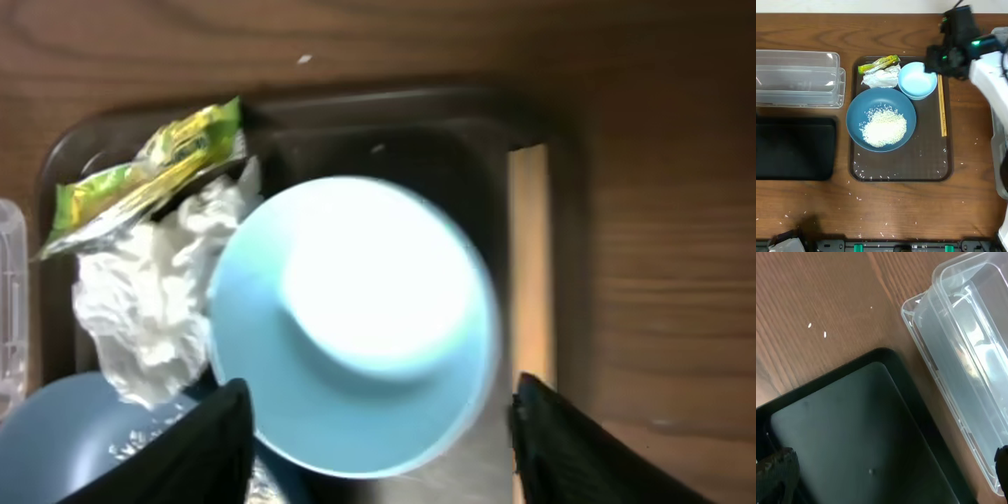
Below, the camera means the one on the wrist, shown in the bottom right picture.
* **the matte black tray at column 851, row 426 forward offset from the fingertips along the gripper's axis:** 16.3 centimeters
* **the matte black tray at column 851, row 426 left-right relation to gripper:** Left
